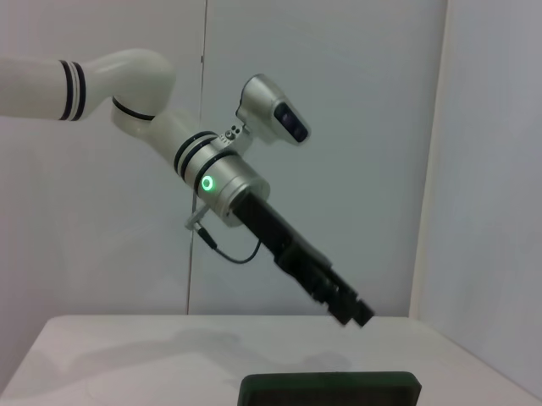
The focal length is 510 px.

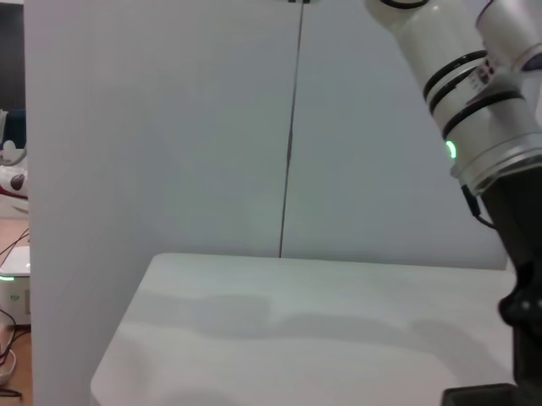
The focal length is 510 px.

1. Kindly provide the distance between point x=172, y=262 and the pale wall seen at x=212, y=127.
20.1 centimeters
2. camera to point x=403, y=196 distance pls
78.6 centimeters
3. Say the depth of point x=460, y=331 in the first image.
73.7 centimeters
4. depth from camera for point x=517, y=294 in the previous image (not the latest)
63.0 centimeters
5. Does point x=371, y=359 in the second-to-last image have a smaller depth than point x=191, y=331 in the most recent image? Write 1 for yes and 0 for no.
0
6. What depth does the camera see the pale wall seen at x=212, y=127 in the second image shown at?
73.9 centimeters
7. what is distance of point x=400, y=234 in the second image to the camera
80.3 centimeters
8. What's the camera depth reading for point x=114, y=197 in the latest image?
75.3 centimeters
